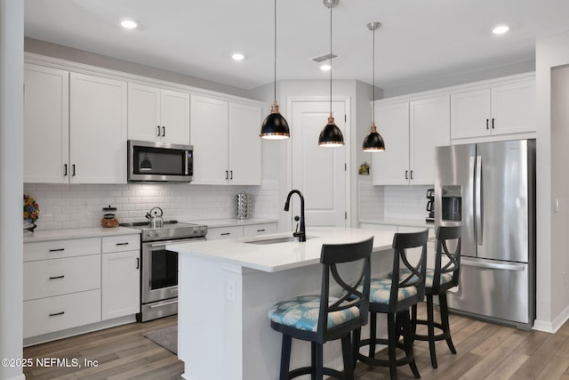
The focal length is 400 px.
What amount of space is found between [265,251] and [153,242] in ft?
6.38

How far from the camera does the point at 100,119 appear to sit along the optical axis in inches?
157

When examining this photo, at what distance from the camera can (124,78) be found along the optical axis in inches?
165

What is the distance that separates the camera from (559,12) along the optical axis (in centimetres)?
329

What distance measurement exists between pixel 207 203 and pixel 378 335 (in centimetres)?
287

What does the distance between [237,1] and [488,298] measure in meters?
3.58

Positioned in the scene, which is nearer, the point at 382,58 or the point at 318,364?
the point at 318,364

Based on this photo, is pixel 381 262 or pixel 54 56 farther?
pixel 54 56

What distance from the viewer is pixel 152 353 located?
10.5 ft

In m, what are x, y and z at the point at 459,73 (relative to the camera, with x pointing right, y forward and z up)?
(2.17, 5.03, 1.45)

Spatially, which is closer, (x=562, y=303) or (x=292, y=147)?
(x=562, y=303)

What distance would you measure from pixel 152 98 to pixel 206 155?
0.92 m

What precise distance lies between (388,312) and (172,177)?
9.42ft

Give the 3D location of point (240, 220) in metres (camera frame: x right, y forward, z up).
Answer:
(-0.58, 5.29, -0.40)

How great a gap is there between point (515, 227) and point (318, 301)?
2.49 meters

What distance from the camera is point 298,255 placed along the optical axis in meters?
2.39

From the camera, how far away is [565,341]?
11.5 feet

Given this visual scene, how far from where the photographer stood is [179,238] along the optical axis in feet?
13.9

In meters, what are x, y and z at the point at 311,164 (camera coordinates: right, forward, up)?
(0.35, 5.28, 0.34)

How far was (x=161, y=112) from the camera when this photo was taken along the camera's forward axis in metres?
4.47

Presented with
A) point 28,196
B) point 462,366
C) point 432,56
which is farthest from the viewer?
point 432,56

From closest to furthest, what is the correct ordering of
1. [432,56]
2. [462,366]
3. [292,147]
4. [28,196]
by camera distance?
[462,366], [28,196], [432,56], [292,147]

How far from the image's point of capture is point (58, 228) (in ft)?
13.2
